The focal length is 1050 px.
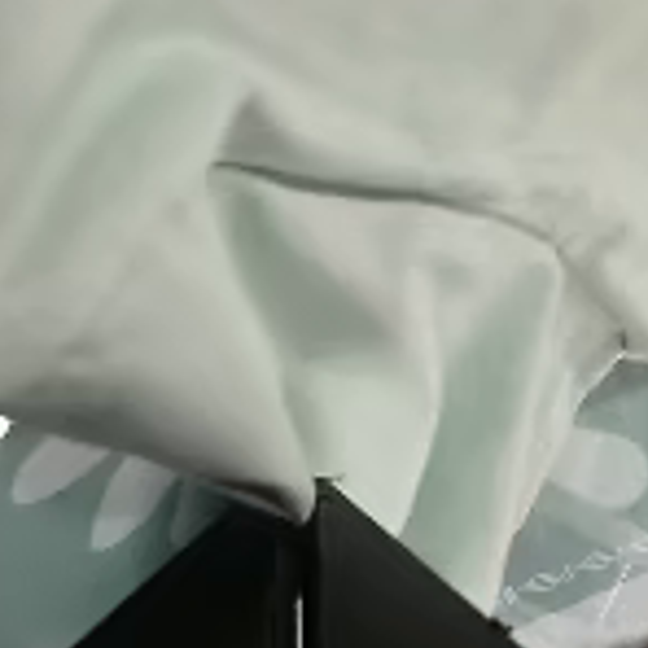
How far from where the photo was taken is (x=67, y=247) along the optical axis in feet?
0.48

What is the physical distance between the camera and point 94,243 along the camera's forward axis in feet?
0.49

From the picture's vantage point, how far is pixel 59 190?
0.14 m

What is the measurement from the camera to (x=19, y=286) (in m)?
0.14

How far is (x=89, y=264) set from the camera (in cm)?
14.9

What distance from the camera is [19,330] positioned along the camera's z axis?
14.7 centimetres

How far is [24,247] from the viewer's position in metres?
0.14

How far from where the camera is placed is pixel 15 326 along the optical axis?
0.482ft

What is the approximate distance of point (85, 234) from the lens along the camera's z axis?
0.486 ft
